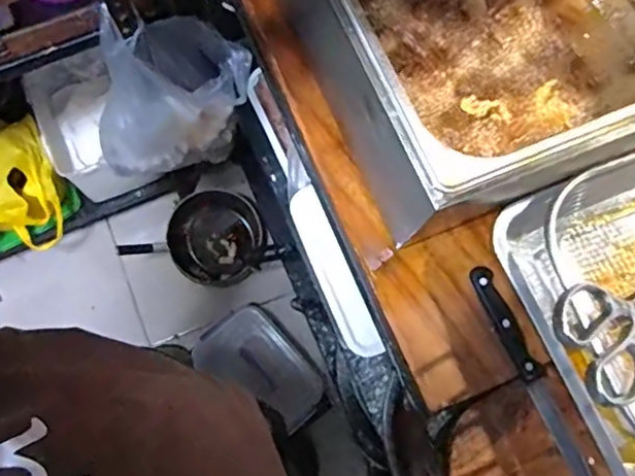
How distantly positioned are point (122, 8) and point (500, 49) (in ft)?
1.664

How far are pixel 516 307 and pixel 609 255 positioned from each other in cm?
10.8

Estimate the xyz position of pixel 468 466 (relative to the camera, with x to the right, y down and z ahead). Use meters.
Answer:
(0.139, 0.214, 0.573)

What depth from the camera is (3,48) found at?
74.1 centimetres

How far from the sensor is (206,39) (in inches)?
37.61

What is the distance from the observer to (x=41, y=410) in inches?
12.56

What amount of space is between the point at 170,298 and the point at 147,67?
29.81 inches

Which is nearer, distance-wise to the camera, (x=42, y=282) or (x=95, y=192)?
(x=95, y=192)

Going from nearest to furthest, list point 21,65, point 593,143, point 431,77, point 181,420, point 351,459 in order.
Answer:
1. point 181,420
2. point 593,143
3. point 431,77
4. point 21,65
5. point 351,459

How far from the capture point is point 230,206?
1522 mm

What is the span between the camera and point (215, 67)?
3.250ft

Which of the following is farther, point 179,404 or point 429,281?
point 429,281

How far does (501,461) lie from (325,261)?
41.3 cm

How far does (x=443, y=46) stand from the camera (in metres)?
0.568

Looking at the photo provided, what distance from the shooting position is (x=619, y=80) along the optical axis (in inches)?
22.19

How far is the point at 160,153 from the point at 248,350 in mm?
526

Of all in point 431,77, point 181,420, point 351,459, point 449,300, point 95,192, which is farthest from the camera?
point 351,459

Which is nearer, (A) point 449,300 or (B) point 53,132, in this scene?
(A) point 449,300

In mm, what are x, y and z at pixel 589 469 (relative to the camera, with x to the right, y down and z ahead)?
(250, 215, 580)

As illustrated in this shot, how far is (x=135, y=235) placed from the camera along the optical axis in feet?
4.850

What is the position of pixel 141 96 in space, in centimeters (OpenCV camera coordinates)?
(-27.9, -22.4, 91.2)

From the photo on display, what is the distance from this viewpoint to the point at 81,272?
1.497 m

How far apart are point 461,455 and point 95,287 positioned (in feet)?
3.764
